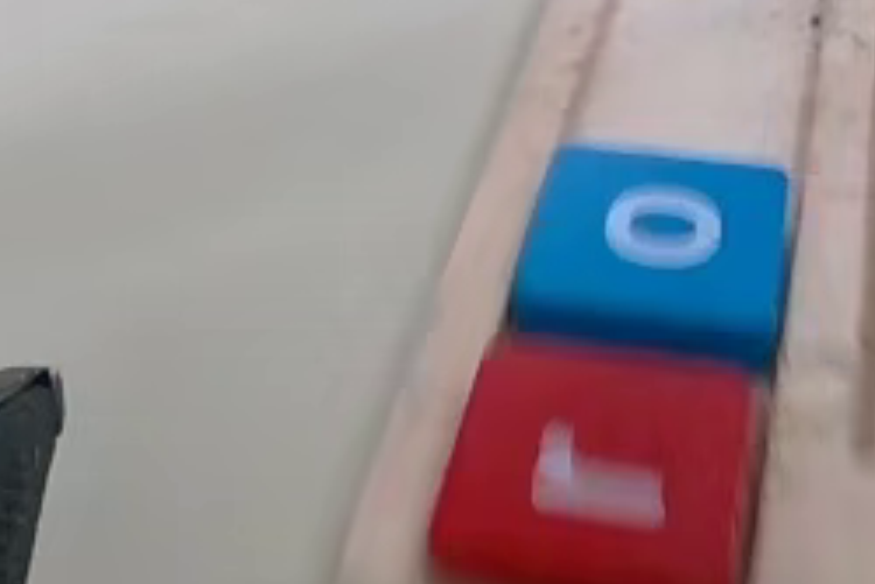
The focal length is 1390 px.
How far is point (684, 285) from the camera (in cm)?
14.7
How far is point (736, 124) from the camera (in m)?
0.181
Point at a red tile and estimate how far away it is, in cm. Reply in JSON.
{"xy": [603, 463], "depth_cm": 13.1}
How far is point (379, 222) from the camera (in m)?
0.182
